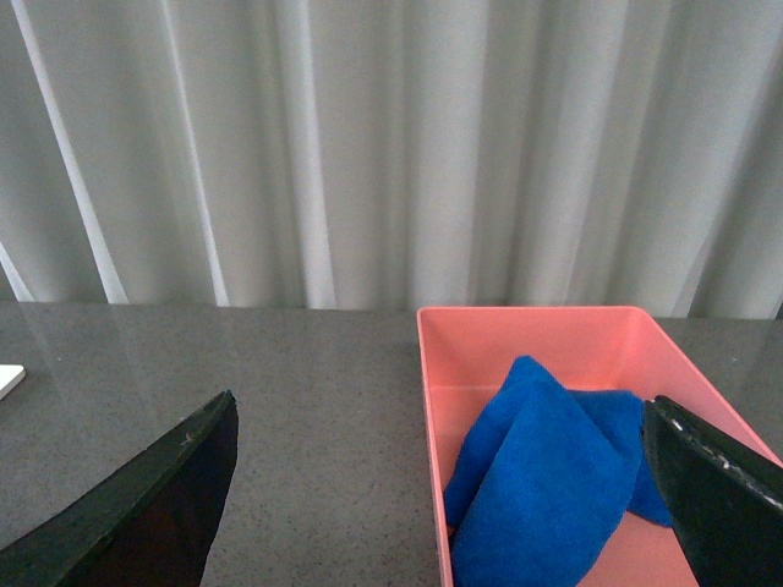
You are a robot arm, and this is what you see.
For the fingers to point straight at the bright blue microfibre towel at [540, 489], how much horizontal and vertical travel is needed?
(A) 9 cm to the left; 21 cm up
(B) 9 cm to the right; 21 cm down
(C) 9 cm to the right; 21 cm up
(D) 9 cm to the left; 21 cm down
(B) 9 cm to the right; 21 cm down
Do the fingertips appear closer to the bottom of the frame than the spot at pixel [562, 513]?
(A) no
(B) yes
(A) no
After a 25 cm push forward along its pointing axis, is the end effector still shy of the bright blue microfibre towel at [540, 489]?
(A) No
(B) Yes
(A) No
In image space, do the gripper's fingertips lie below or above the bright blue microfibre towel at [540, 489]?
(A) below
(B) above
(B) above
